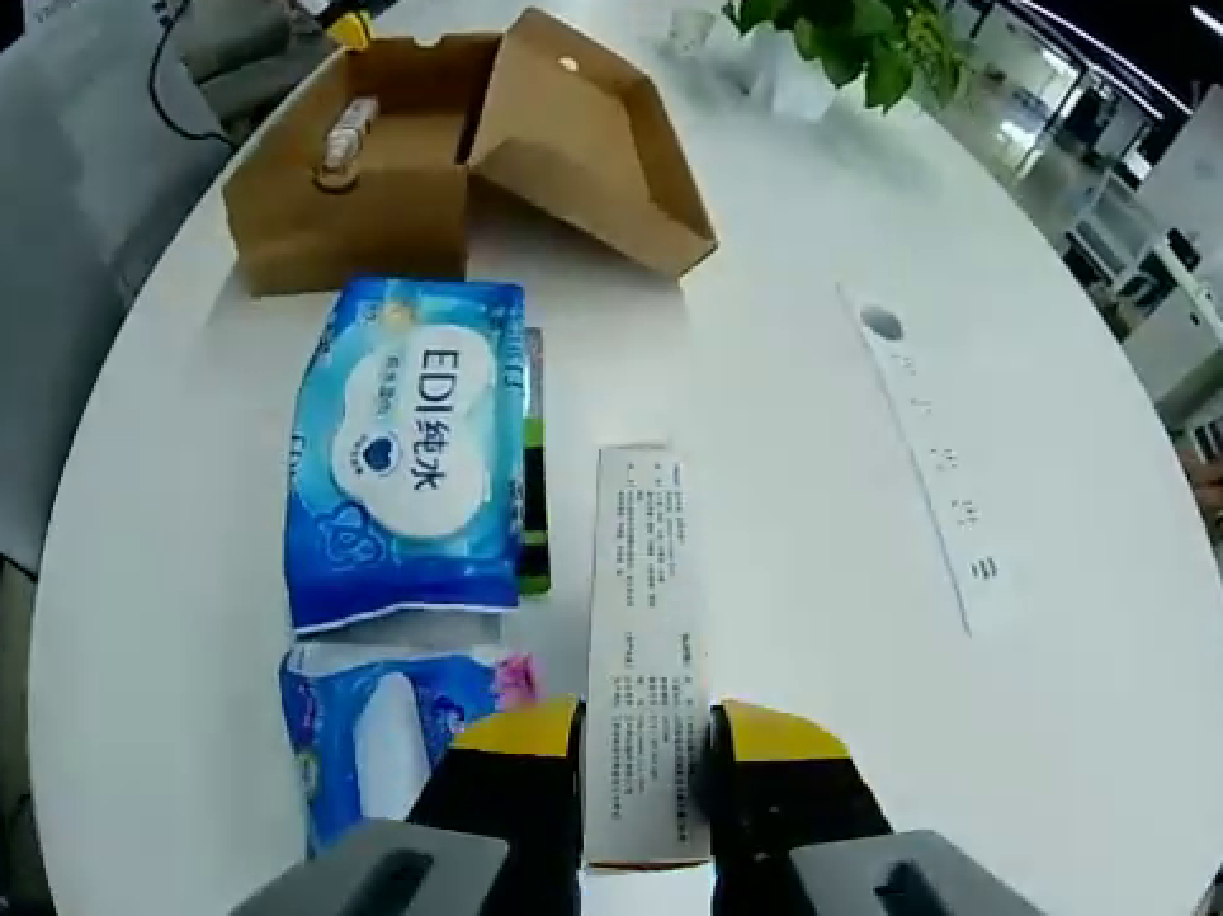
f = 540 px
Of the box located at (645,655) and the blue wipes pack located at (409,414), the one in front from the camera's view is the box.
